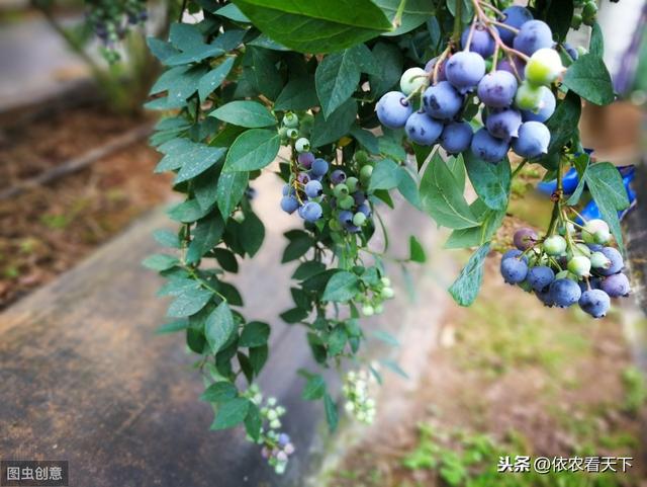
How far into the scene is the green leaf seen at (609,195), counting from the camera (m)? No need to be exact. 0.37 m.
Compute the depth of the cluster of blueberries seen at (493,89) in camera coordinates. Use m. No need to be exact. 0.29 m.
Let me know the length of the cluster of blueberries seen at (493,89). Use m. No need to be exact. 0.08 m.
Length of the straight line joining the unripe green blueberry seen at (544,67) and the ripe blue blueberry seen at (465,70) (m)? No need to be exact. 0.03 m.
